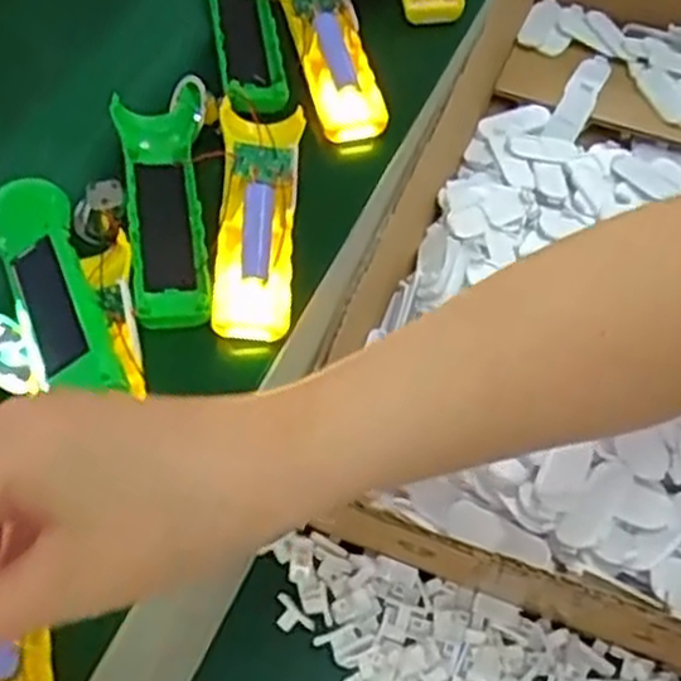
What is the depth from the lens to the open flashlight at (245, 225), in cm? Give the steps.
Opposite edges: (194, 75), (194, 326)
True size across the line of sight ≈ 14.8 cm
Apparent size = 326 − 75 = 251 px
Focal length ≈ 910 px
Distance = focal length × true size ÷ apparent size = 910 × 14.8 ÷ 251 = 53.7 cm
